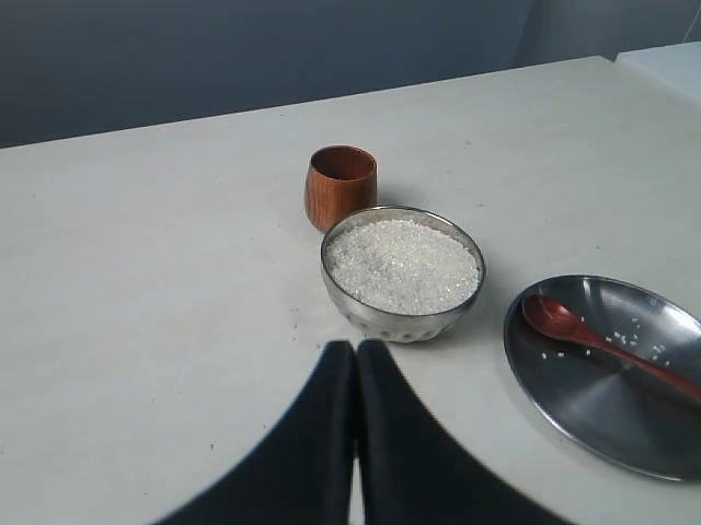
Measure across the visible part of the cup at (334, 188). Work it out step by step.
Actual size ~ 7.0 cm
Opposite edges: (306, 188), (376, 188)
Apparent size = 376 - 306 = 70 px
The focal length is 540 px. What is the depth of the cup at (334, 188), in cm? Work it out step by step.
Depth = focal length * actual size / apparent size = 540 * 7.0 / 70 = 54.0 cm
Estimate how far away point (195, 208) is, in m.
0.593
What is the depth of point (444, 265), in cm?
46.6
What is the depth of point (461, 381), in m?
0.444
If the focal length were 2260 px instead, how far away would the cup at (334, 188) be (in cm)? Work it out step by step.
Depth = focal length * actual size / apparent size = 2260 * 7.0 / 70 = 226.0 cm
